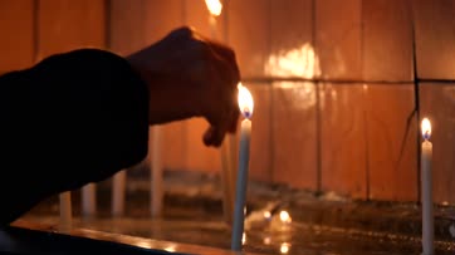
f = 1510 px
how much farther is the spot at pixel (292, 186) compared to the lit candle located at (241, 165)
1.8 ft
Which of these is closer to the viewer: the spot at pixel (55, 27) or the spot at pixel (407, 207)?
the spot at pixel (407, 207)
How far is the lit candle located at (241, 165) to the stone tile located at (449, 140)?
1.2 ft
Quick check: how far is the spot at pixel (55, 27) from the spot at pixel (438, 5)?
2.4 ft
I'd like the distance from the camera to the stone tile located at (449, 140).
6.2 ft
Depth estimate for the spot at pixel (438, 5), please.
6.2 ft
